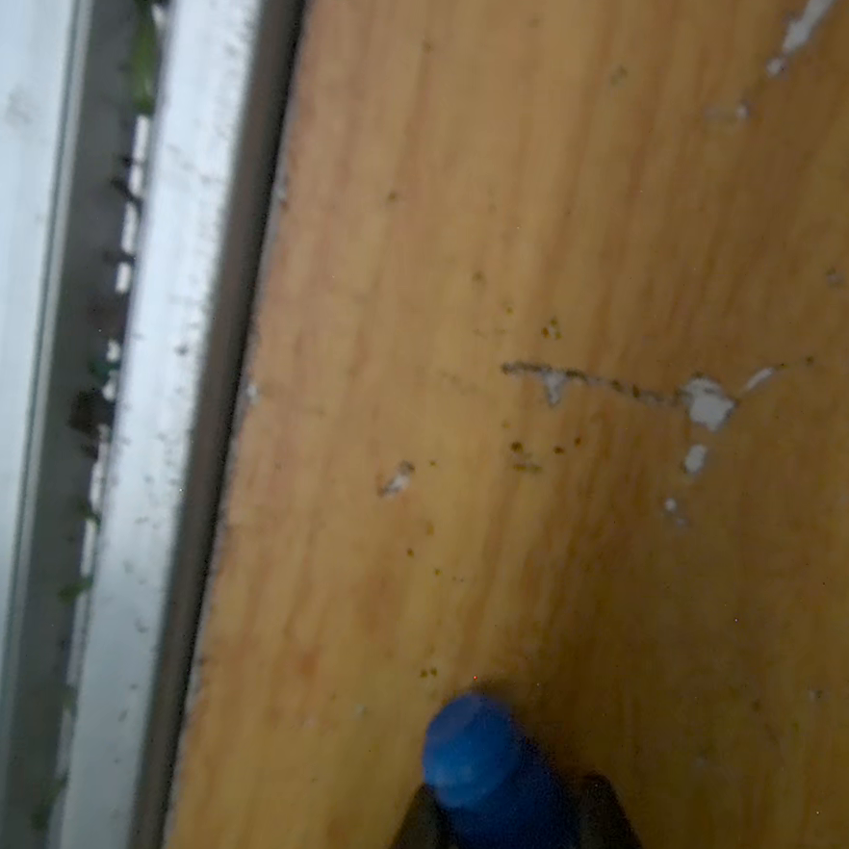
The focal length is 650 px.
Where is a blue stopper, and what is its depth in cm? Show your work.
Position in the image: (490, 778)
Edge pixels: (447, 817), (550, 767)
Apparent span = sqrt((550 - 447)^2 + (817 - 767)^2) = 114 px
True span ≈ 1.5 cm
Distance = focal length * true span / apparent span = 650 * 1.5 / 114 = 8.6 cm
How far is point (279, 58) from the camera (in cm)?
7.7
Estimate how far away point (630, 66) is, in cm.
7.9
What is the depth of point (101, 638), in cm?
8.7
